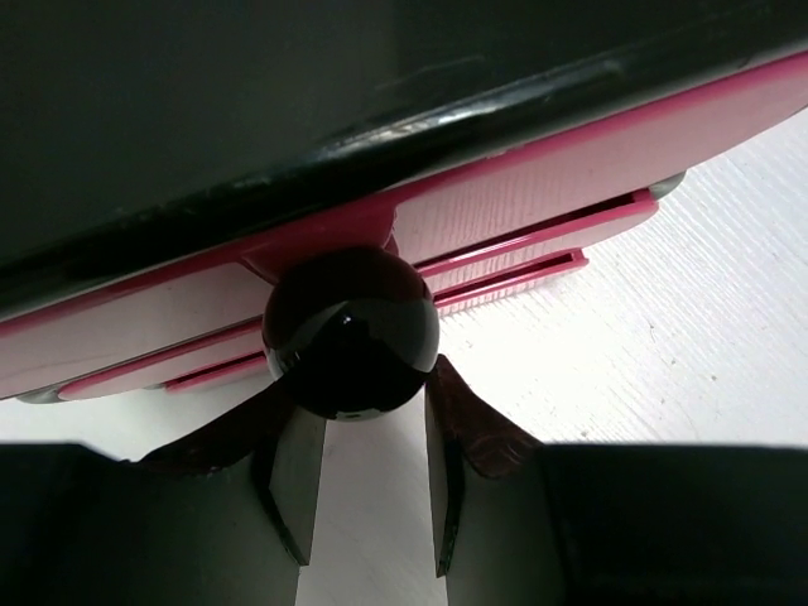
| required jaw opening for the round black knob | 30 millimeters |
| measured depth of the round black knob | 78 millimeters |
